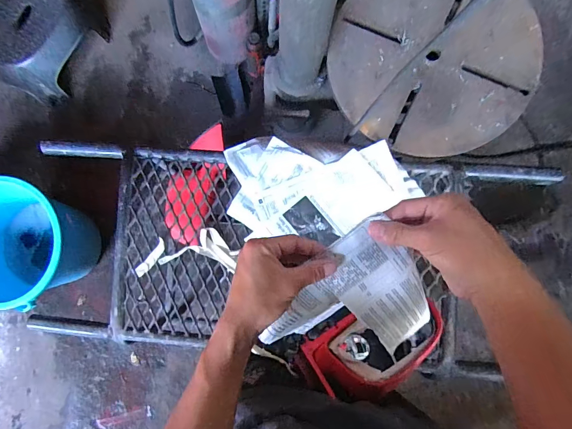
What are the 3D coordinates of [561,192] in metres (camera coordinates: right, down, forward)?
(0.881, -0.066, 1.265)

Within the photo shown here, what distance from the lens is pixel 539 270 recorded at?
1255 millimetres

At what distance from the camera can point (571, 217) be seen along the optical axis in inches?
49.30

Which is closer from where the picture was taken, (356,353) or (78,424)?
(356,353)

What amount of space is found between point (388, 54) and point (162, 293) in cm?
66.3

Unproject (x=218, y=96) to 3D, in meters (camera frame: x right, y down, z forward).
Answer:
(-0.245, -0.413, 1.253)

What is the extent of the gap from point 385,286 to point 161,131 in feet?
3.906

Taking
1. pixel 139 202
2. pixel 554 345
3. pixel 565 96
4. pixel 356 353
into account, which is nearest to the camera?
pixel 554 345

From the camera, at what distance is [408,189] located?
0.707 m

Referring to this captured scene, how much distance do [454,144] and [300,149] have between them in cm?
29.9

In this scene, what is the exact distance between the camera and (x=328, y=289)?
0.355m

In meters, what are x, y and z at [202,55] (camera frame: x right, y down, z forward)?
(-0.313, -0.575, 1.301)

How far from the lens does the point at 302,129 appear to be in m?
1.135

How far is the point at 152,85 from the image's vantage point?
4.293 ft

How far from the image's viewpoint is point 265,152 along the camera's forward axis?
0.721 m

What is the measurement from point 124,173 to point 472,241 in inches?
25.35

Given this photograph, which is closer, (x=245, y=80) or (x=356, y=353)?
(x=356, y=353)

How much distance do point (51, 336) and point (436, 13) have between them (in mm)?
1496

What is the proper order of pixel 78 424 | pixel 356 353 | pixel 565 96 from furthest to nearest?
pixel 565 96 → pixel 78 424 → pixel 356 353

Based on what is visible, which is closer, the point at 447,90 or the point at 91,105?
the point at 447,90

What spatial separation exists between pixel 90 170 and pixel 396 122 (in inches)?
53.05

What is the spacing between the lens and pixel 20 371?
118.8 cm

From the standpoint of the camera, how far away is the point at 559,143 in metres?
1.310
